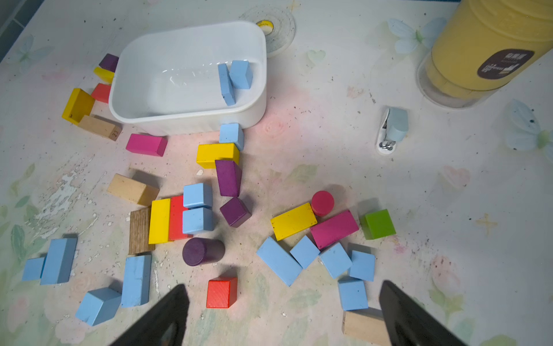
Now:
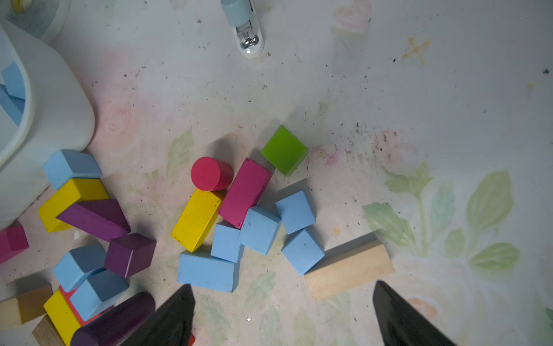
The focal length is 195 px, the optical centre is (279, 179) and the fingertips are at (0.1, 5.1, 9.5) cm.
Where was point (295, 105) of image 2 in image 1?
[393, 200]
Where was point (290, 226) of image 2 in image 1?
[354, 272]
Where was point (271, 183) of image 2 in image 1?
[351, 235]
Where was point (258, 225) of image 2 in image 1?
[339, 257]
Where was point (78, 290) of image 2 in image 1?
[192, 210]
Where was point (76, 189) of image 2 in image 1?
[232, 151]
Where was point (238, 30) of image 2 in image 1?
[388, 139]
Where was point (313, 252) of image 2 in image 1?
[361, 300]
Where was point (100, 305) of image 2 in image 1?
[199, 230]
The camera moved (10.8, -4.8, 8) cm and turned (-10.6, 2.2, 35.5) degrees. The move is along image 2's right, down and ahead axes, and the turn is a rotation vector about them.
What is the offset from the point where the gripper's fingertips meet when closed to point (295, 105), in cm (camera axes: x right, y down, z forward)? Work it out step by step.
Same point in image 1: (393, 200)
Lens distortion: small
Corrected for the turn = (393, 200) rotated by (10.6, -2.2, -35.5) degrees = (367, 97)
Disparity in x = 367 - 295 = 72 px
Pixels from centre = 367 - 279 = 88 px
Depth = (focal length · move right - pixels from centre · move ahead) / disparity = (195 · 10.8 - 88 · 8) / 72 = (2106 - 704) / 72 = 1402 / 72 = 19.5 cm
Right of the camera ≈ 1.7 cm
Down from the camera ≈ -7.0 cm
Offset = (right, down, depth) - fingertips = (1.7, -7.0, 19.5) - (0.1, 5.1, 9.5) = (1.6, -12.1, 10.0) cm
Between the fingers? no
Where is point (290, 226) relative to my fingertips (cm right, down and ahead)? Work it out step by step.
Same point in image 1: (354, 272)
Lens distortion: small
Corrected for the turn = (354, 272) rotated by (10.6, -2.2, -35.5) degrees = (370, 178)
Disparity in x = 370 - 290 = 80 px
Pixels from centre = 370 - 279 = 91 px
Depth = (focal length · move right - pixels from centre · move ahead) / disparity = (195 · 10.8 - 91 · 8) / 80 = (2106 - 728) / 80 = 1378 / 80 = 17.2 cm
Right of the camera ≈ 1.0 cm
Down from the camera ≈ 3.9 cm
Offset = (right, down, depth) - fingertips = (1.0, 3.9, 17.2) - (0.1, 5.1, 9.5) = (0.9, -1.2, 7.7) cm
Between the fingers? no
